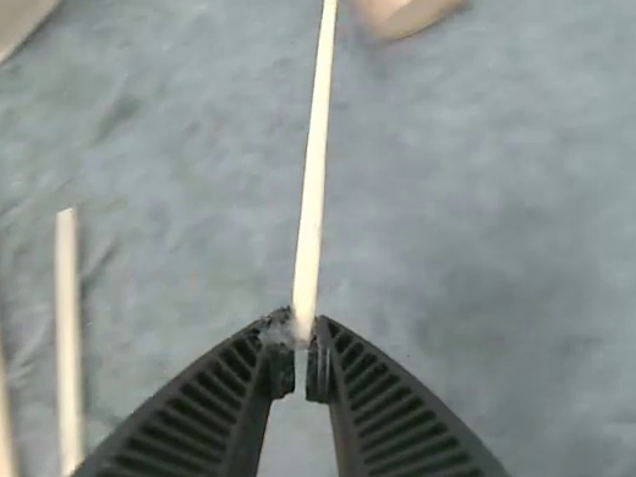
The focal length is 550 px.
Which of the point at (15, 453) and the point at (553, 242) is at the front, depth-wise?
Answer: point at (15, 453)
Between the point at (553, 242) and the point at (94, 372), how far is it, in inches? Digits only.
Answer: 9.2
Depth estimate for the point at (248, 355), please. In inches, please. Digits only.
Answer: 4.6
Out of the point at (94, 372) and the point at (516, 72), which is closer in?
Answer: point at (94, 372)
